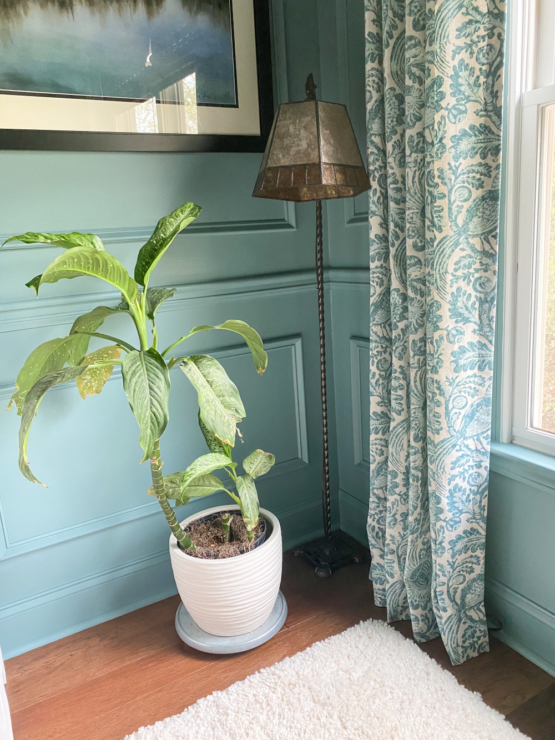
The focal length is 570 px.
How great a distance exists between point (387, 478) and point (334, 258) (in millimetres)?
819

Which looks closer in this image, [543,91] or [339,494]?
[543,91]

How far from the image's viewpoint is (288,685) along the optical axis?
1.50 metres

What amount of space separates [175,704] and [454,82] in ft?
5.47

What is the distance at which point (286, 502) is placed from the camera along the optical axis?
213cm

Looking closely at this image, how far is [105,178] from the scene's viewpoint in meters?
1.65

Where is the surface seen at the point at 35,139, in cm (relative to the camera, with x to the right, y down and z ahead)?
(-65, -62, 153)

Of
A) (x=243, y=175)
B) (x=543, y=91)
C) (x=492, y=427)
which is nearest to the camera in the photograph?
(x=543, y=91)

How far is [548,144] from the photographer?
1.33 m

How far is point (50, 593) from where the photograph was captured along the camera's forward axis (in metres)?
1.74

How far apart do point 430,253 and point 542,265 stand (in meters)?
0.28

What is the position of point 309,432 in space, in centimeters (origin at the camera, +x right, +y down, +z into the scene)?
(12, 24, 213)

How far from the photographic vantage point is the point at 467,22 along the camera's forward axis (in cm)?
123

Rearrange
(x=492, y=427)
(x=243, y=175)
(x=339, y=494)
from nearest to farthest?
(x=492, y=427) → (x=243, y=175) → (x=339, y=494)

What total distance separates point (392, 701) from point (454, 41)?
157 cm

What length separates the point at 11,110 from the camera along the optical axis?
1.49 m

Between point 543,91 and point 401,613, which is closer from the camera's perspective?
point 543,91

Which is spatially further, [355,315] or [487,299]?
[355,315]

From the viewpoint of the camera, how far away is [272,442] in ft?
6.74

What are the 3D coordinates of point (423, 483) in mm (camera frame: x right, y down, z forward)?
(395, 306, 1527)

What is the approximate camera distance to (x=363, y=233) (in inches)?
74.5

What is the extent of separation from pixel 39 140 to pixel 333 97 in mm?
961

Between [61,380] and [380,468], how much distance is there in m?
0.94
